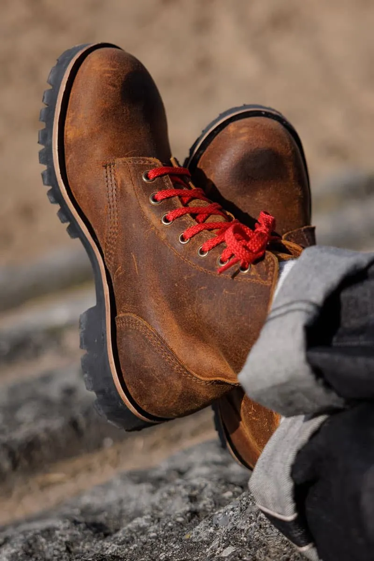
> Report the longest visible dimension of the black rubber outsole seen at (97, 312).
30.1 cm
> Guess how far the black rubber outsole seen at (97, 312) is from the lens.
76.1 cm
